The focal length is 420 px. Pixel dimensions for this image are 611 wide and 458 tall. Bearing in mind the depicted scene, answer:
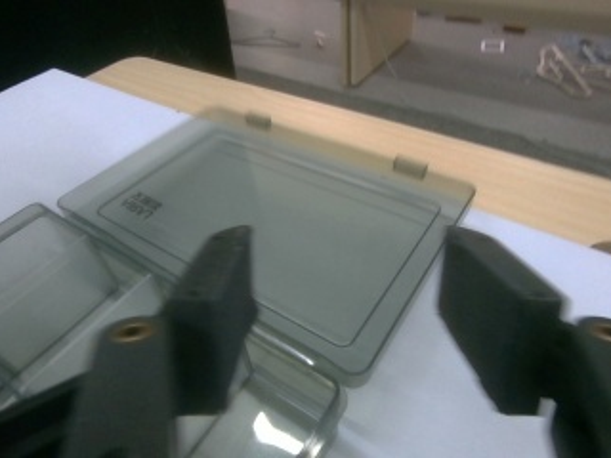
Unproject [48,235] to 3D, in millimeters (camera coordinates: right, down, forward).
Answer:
(-136, 3, 220)

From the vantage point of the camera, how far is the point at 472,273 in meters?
0.083

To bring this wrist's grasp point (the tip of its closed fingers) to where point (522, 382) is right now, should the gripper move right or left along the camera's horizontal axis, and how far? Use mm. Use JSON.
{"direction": "right", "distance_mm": 28}

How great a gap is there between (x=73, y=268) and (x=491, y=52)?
207.5 cm

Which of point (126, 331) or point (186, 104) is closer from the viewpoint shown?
point (126, 331)

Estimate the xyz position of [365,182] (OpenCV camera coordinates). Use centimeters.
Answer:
(3.9, -3.1, 27.1)

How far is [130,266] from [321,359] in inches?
3.77

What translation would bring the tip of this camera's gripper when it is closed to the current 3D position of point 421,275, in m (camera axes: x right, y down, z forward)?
(0.051, 0.018, 0.106)

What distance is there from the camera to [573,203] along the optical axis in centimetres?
27.9

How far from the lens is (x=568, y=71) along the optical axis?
1665mm

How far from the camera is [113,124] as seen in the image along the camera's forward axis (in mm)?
355

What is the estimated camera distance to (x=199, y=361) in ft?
0.242

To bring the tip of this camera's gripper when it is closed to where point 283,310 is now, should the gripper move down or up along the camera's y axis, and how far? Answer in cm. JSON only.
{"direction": "down", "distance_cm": 3.4}

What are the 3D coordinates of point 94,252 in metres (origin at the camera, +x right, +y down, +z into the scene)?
(-0.104, 0.012, 0.206)

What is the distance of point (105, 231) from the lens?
25.6 cm

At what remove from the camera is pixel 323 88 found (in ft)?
5.635

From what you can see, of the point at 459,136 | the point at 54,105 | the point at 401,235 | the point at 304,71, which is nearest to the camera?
the point at 401,235

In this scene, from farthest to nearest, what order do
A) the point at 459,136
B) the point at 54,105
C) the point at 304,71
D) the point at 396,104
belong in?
1. the point at 304,71
2. the point at 396,104
3. the point at 459,136
4. the point at 54,105

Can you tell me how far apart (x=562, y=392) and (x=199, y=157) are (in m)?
0.279

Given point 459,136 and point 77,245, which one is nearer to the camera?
point 77,245

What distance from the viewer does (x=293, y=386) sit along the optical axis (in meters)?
0.173

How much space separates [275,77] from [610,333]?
6.202ft

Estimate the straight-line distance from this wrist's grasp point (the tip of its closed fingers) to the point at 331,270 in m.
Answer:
0.113

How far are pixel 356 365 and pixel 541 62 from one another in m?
2.002

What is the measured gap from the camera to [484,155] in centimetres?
32.1

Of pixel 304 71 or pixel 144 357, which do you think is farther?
pixel 304 71

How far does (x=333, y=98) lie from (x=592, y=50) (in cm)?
115.6
